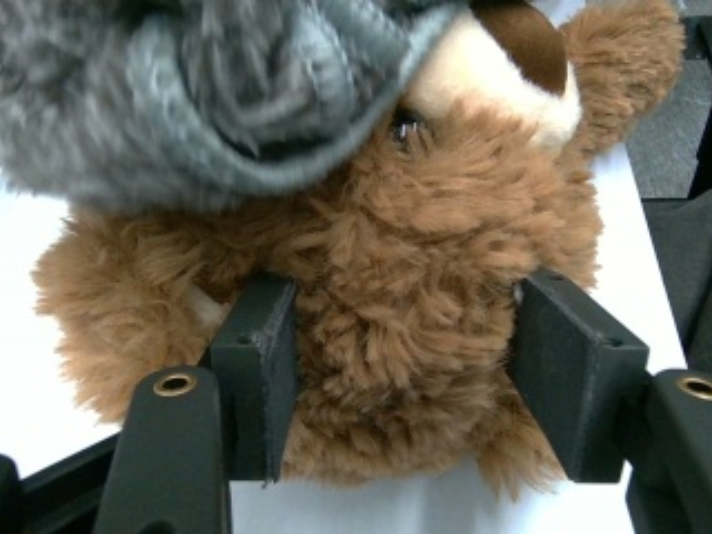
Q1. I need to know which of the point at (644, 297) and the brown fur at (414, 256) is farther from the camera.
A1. the point at (644, 297)

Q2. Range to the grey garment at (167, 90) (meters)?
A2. about 0.056m

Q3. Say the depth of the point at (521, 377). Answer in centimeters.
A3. about 9.0cm

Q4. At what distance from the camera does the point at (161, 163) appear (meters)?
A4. about 0.061m

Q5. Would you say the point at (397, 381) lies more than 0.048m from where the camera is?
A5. yes

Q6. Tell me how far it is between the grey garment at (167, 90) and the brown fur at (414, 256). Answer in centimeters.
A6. about 4.6cm

